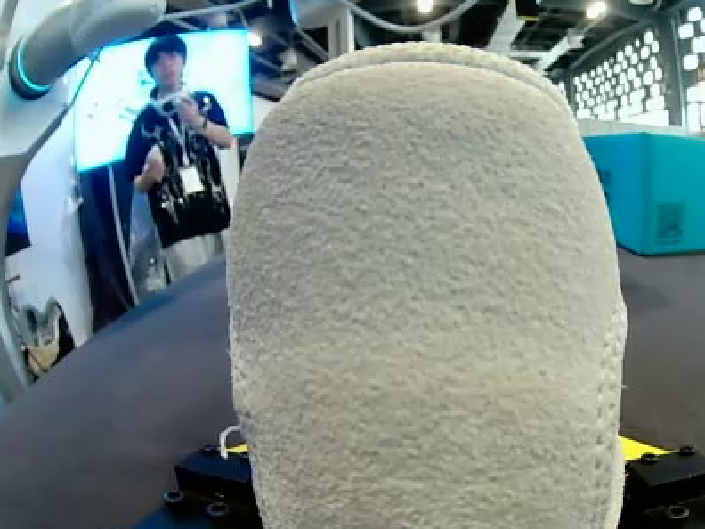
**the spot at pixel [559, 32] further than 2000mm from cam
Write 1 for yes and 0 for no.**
1

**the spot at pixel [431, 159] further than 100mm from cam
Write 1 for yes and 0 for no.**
0

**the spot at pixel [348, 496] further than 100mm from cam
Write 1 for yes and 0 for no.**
0

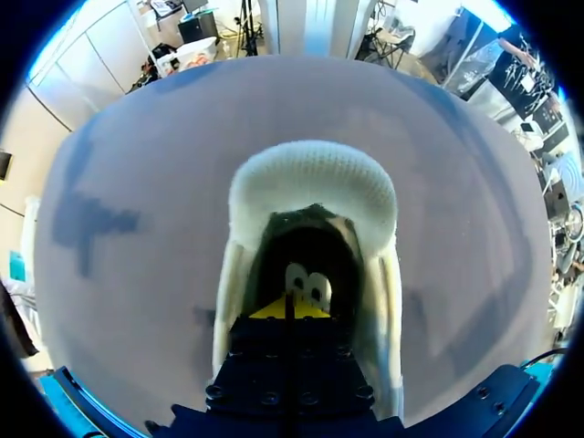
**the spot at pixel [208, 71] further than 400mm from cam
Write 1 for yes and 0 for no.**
0

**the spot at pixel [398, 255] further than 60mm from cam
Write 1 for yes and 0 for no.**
1

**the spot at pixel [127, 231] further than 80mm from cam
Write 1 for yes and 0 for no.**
1

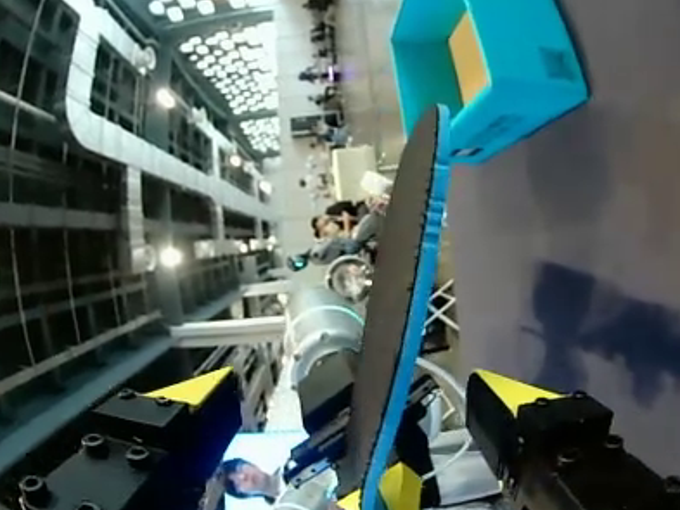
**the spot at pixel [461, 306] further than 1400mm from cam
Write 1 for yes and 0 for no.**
0

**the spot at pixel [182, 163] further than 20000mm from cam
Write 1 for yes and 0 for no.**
0

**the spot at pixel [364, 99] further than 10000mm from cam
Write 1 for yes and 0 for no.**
0

